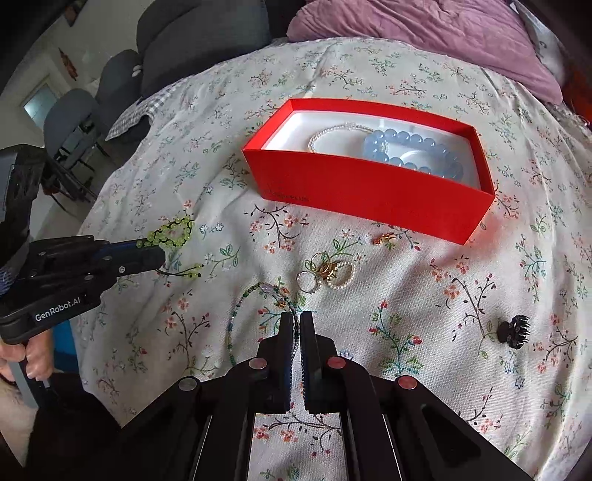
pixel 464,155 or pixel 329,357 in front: pixel 329,357
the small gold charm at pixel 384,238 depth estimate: 15.7 cm
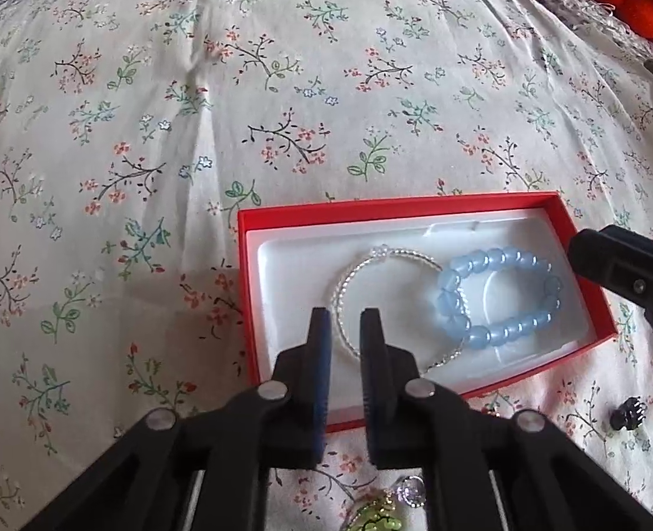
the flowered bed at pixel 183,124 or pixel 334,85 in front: the flowered bed at pixel 183,124
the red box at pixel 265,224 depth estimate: 15.6 cm
